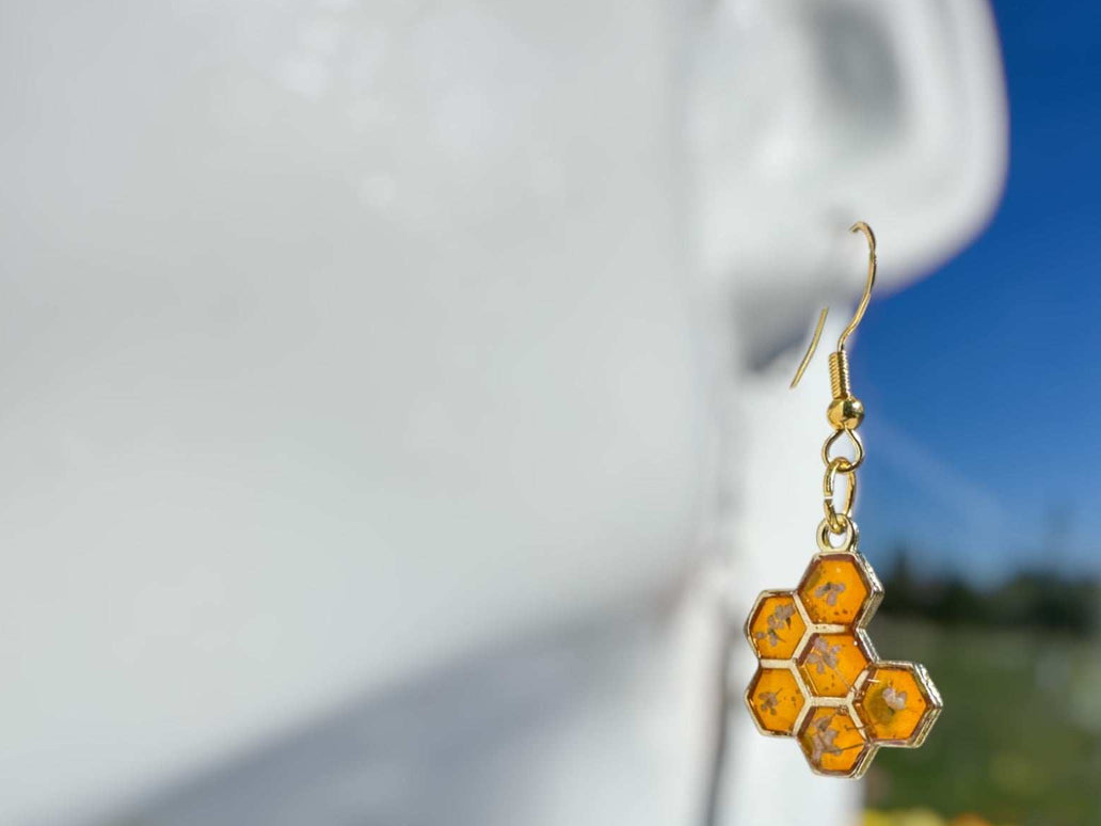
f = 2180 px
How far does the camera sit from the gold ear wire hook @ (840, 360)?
20.2 centimeters

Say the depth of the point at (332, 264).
23.9 centimeters

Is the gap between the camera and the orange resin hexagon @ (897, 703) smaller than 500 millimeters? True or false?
true

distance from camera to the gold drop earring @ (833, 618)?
19.2 centimeters

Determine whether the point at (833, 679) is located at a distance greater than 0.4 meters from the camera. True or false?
false

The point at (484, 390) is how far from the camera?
25.6 centimeters

